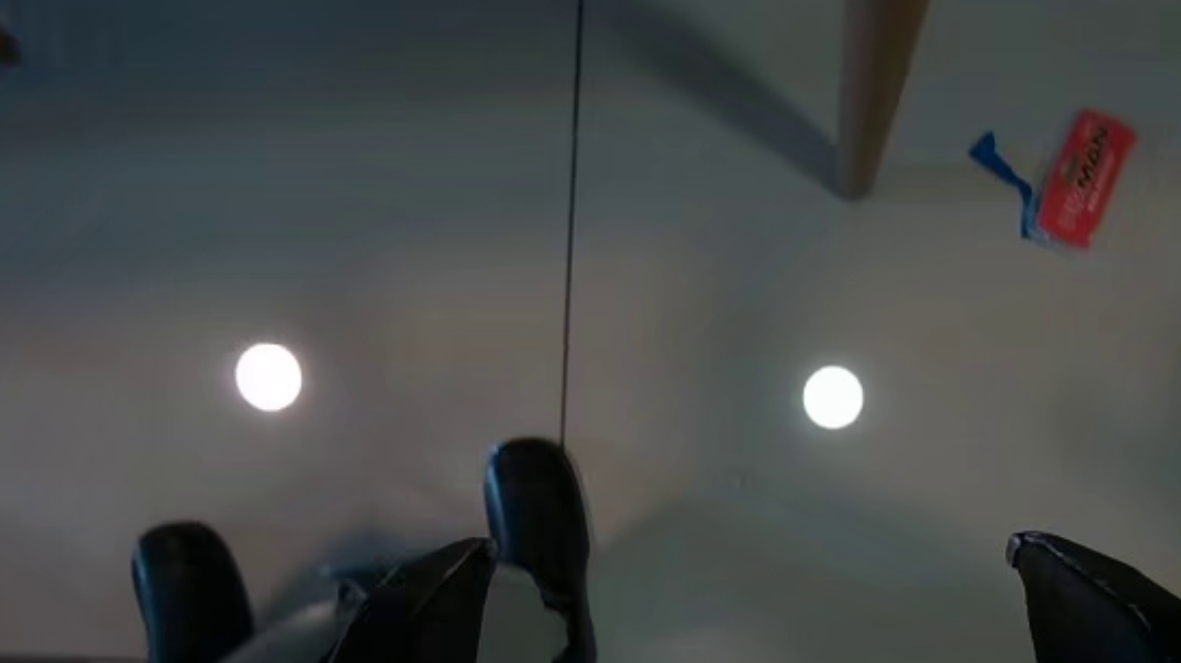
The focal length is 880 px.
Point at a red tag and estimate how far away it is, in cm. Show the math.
Position in the image: (1075, 198)
Opposite edges: (1053, 240), (1113, 119)
Size in pixels = √((1113 - 1053)² + (240 - 119)²) = 135 px
Real size ≈ 9.9 cm
Distance = focal length · real size / size in pixels = 880 · 9.9 / 135 = 64.5 cm
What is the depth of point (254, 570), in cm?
67.0
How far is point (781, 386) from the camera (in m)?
0.66
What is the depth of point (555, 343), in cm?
65.8
